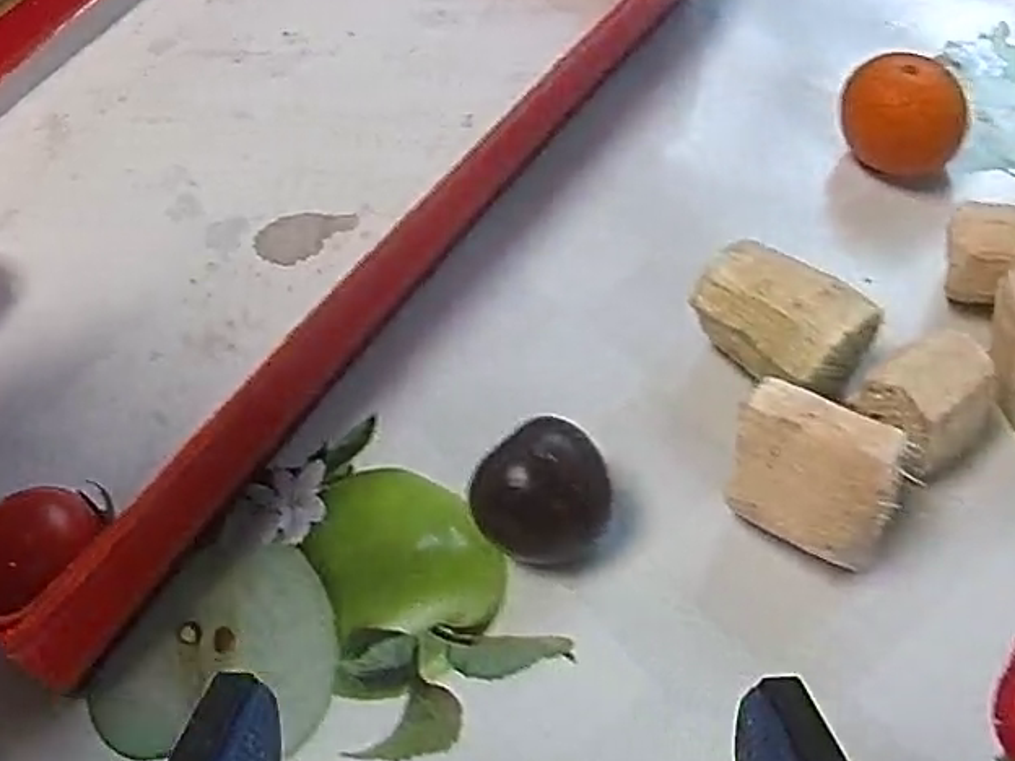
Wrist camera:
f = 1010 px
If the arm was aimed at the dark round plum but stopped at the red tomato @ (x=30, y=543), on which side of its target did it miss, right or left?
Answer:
left
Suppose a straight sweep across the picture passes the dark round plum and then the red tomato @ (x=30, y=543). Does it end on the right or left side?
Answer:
left
